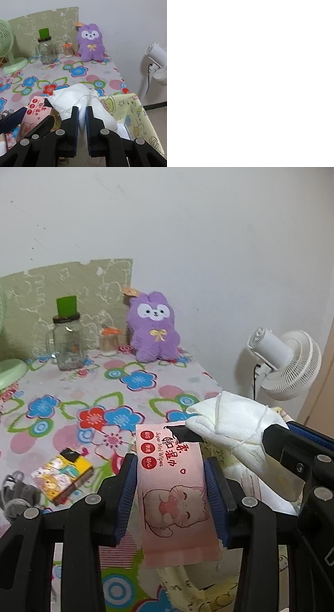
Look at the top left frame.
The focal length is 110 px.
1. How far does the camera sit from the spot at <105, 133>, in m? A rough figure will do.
0.08 metres
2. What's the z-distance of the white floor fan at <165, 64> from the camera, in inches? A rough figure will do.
22 inches
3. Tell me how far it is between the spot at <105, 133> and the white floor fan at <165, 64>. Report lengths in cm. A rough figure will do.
69 centimetres
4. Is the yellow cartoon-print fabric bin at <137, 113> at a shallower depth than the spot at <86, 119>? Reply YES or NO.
NO
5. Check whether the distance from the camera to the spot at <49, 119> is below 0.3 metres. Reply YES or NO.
YES
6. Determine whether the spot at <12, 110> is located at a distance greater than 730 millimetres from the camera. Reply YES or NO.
NO
